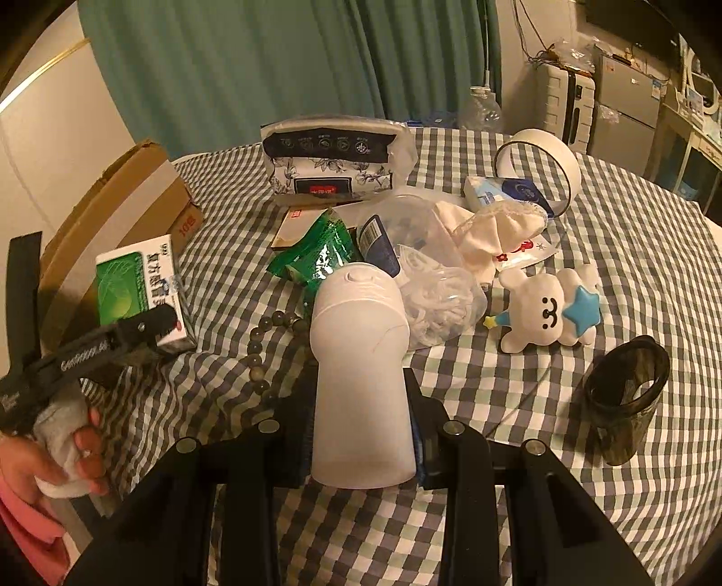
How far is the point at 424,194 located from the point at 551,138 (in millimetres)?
125

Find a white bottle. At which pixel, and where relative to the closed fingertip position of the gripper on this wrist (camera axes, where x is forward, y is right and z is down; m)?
[362, 373], offset (-0.035, -0.001, -0.011)

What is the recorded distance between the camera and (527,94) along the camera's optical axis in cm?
107.6

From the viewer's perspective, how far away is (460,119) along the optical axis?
43.60 inches

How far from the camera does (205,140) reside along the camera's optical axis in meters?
0.726

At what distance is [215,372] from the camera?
7.74 inches

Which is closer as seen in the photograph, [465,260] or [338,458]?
[338,458]

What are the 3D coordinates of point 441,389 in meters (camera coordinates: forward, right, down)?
(0.160, 0.049, 0.055)

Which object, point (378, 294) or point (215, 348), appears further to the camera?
point (215, 348)

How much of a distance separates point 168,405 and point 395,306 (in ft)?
0.717

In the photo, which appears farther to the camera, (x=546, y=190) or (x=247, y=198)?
(x=247, y=198)

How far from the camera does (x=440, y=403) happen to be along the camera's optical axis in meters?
0.090

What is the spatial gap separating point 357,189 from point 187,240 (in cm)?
25.3

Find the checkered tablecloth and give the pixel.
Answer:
(631, 251)

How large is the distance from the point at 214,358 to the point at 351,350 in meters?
0.163

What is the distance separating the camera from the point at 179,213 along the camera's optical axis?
0.290 metres

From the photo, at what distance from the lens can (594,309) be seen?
0.119 meters

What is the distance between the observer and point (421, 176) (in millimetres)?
272

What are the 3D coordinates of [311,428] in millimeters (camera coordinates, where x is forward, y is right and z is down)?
(79, -16, 41)
